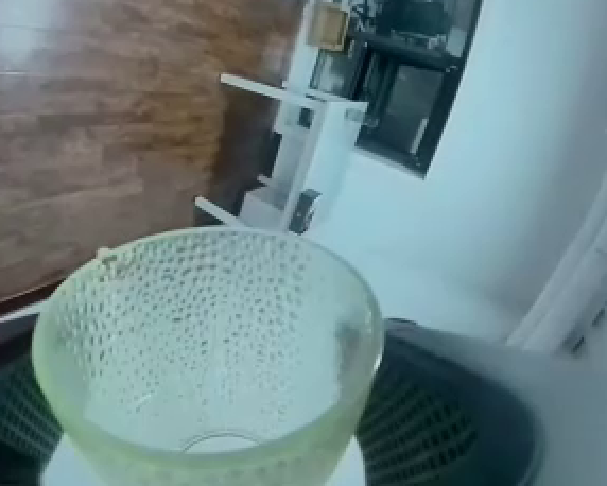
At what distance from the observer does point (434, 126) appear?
205.7cm

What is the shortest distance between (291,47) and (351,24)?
534 mm

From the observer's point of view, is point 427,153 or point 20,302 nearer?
point 20,302

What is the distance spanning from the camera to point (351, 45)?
7.092 feet

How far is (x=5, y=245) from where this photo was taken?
84.8 cm

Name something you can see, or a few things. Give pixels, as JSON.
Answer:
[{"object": "cup", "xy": [206, 368]}]

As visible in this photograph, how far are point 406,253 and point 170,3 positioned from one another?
1.95m

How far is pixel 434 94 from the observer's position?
6.984 ft

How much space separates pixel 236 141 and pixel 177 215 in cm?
60.1

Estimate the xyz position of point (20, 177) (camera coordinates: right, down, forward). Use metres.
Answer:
(-0.932, -0.175, 0.792)

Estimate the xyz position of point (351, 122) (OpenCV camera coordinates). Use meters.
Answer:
(0.286, -0.653, 1.739)

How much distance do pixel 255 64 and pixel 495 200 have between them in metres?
1.64

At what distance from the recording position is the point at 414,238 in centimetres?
212.6

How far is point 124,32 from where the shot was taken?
871 millimetres

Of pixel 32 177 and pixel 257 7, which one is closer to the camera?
pixel 32 177

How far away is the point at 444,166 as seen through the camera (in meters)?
1.95

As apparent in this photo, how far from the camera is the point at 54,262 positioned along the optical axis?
3.561ft

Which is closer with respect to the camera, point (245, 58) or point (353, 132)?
point (245, 58)
